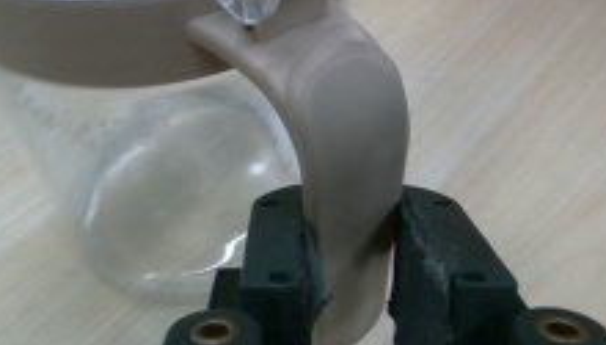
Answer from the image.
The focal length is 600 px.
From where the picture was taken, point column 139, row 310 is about 0.15 metres away.
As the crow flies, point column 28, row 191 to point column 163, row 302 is 0.06 metres.
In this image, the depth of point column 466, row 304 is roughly 0.08 metres.
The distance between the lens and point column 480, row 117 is 0.20 metres.
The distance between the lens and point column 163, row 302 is 0.16 metres.
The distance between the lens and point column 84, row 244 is 0.17 metres.
